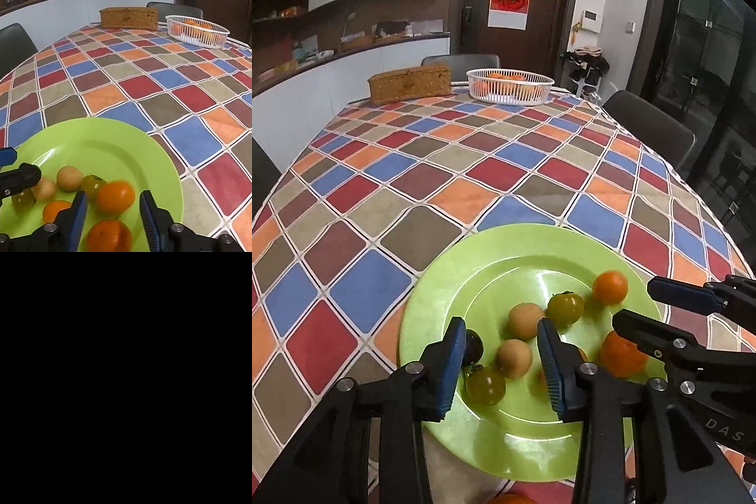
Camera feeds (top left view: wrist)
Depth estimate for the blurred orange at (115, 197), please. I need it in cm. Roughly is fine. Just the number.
15
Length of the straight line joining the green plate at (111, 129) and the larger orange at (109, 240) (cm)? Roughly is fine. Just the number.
14
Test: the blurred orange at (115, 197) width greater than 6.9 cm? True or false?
False.
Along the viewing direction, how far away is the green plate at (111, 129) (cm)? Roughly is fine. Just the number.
22
